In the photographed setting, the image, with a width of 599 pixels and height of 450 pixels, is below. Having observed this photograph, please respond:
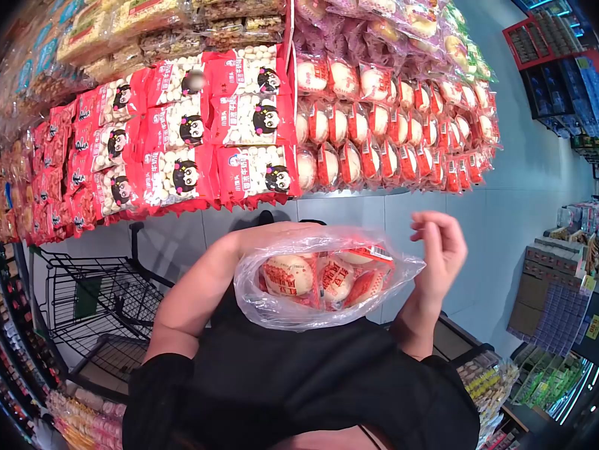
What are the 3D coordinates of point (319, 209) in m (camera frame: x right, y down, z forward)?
(0.124, -0.101, 1.460)

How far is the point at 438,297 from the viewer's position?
0.264 meters

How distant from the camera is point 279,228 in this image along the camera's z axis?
313mm

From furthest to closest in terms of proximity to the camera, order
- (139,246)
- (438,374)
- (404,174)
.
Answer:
(139,246) > (404,174) > (438,374)

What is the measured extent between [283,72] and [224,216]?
1.249 metres

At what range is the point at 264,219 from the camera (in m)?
1.423

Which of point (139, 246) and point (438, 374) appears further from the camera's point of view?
point (139, 246)

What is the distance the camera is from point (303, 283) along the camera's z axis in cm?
26.1

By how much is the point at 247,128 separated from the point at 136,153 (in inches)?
6.76

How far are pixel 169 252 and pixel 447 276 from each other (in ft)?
5.169

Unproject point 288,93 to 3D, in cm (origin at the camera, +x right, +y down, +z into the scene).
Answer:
(-1.5, -18.2, 28.0)

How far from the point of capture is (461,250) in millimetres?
242

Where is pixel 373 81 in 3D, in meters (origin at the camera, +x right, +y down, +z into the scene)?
(0.124, -0.240, 0.317)

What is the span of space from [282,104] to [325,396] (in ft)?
1.143

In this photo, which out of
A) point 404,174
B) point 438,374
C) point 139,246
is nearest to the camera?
point 438,374

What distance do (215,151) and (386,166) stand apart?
287mm

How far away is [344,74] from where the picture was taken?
1.036 feet

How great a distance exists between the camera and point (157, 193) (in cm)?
25.6

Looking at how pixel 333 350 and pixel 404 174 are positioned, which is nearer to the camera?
pixel 333 350

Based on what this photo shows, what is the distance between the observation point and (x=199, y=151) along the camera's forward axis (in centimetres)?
27.1

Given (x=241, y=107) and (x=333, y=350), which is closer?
(x=333, y=350)

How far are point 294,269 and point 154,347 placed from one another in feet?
0.846

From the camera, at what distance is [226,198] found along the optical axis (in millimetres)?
297
